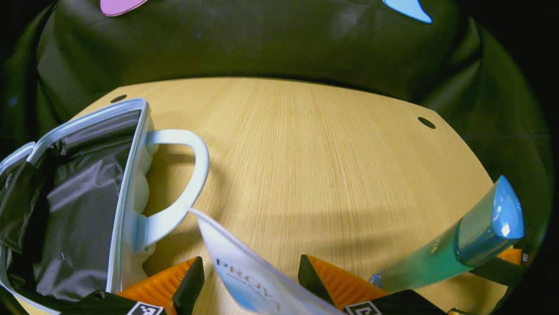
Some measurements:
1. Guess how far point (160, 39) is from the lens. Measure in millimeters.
398 millimeters
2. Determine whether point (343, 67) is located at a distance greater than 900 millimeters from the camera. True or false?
false
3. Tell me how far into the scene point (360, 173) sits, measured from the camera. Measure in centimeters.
24.9 centimeters
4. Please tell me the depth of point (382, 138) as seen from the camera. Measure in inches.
12.9 inches
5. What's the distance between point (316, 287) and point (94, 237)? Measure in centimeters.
21.2 centimeters
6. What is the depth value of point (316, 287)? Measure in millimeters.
89 millimeters
